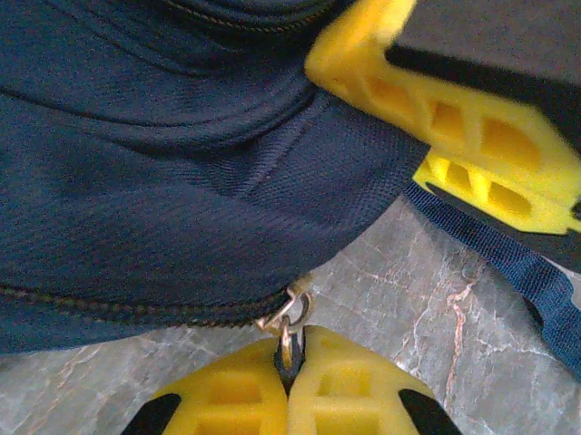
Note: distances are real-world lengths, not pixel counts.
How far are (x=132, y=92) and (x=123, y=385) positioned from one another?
83 mm

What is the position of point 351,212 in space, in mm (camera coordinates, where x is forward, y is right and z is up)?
(73, 13, 1)

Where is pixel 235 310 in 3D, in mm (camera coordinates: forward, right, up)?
(72, -10, -19)

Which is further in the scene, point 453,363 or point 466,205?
point 453,363

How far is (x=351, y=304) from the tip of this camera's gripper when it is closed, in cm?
4.2

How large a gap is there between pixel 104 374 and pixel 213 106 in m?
0.083

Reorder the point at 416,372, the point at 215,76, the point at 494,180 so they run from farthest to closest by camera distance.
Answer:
the point at 416,372 > the point at 215,76 > the point at 494,180

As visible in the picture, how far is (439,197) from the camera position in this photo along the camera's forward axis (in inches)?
3.62

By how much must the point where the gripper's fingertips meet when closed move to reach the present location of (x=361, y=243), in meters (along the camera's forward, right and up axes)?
(0.042, 0.028, 0.025)

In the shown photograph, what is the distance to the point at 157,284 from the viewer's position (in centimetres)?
6.5

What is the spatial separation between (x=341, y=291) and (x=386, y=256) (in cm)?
2.3

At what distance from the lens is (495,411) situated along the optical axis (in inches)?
5.19

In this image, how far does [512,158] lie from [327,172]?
0.110 feet

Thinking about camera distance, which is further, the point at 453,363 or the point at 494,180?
the point at 453,363

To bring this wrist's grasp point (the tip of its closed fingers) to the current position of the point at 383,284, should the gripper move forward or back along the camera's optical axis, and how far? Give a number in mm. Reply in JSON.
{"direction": "forward", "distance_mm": 40}

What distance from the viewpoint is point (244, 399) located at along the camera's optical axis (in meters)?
0.072

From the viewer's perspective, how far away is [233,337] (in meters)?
0.115

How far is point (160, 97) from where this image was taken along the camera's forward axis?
8.2 cm

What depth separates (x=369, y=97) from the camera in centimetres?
6.9

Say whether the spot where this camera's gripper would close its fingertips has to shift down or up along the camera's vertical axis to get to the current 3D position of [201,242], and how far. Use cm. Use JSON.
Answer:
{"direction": "up", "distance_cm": 3.0}

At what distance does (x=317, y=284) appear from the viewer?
0.127 meters

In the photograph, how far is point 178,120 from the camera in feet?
0.269

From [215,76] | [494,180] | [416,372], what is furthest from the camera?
[416,372]

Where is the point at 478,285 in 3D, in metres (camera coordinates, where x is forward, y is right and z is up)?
(0.144, 0.078, -0.027)

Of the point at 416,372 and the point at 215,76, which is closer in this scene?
the point at 215,76

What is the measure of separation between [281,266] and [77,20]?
6.9cm

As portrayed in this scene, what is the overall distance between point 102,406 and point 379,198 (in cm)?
9.7
